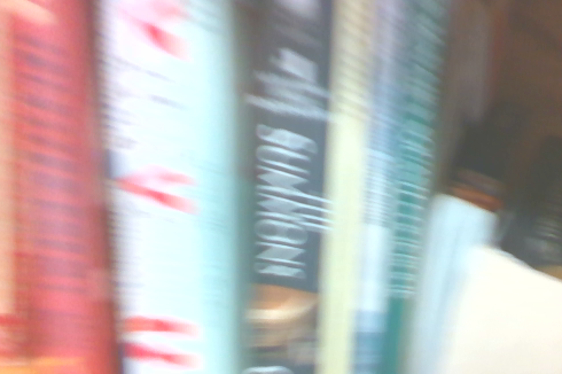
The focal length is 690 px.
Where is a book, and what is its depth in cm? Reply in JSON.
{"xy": [56, 118], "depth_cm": 21.5}
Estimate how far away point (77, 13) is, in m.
0.205
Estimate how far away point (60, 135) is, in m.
0.217
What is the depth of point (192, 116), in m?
0.200
